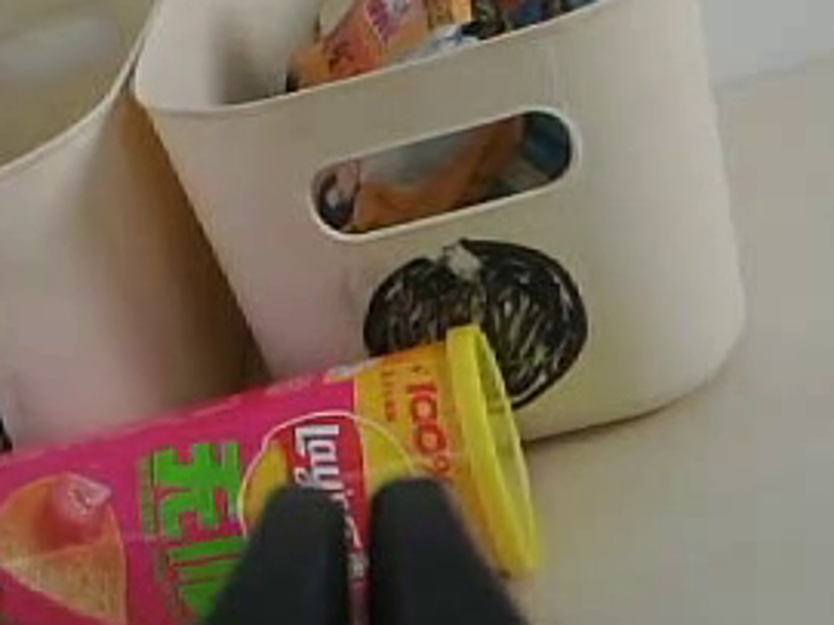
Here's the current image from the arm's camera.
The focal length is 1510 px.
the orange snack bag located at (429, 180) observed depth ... 19 inches
